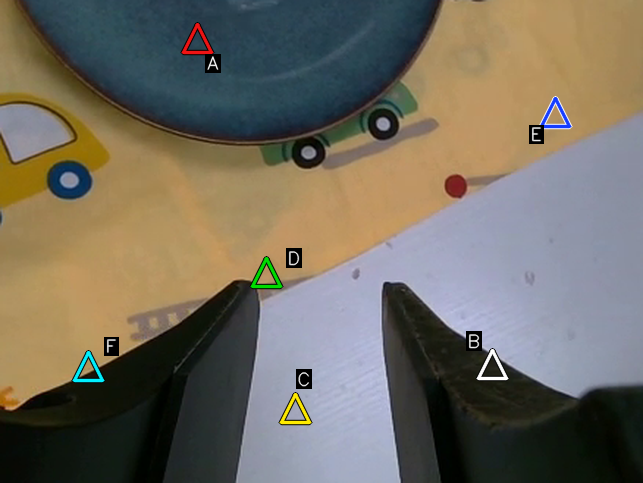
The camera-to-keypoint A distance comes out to 278 mm.
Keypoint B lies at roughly 91 mm from the camera.
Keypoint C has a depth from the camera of 309 mm.
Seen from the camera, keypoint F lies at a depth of 282 mm.
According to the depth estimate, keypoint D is 300 mm from the camera.
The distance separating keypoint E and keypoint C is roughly 228 mm.
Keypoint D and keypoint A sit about 121 mm from each other.
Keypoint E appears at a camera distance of 336 mm.
